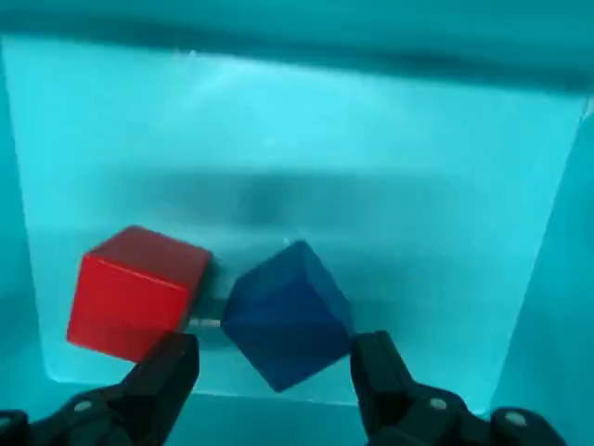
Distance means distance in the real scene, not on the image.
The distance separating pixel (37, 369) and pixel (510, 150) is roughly thirty-one centimetres.
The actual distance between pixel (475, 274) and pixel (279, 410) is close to fifteen centimetres.
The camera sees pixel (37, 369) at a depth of twenty-three centimetres.
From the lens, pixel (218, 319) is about twenty-two centimetres away.
